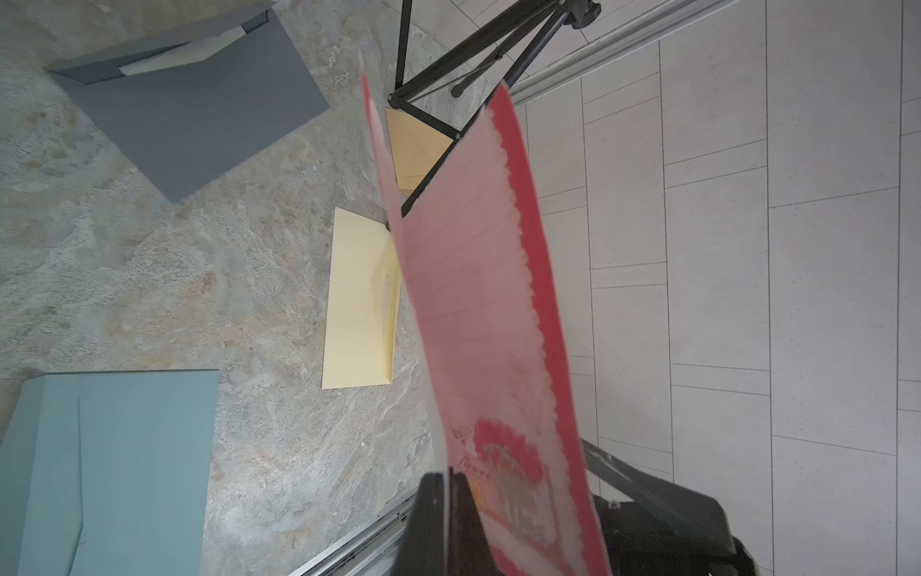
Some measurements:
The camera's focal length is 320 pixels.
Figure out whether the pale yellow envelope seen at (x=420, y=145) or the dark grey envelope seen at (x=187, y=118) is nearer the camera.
The dark grey envelope.
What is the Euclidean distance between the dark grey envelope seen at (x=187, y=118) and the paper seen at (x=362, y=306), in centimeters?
25.5 cm.
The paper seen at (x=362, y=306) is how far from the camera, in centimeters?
44.4 cm.
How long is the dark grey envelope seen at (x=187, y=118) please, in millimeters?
211 mm.
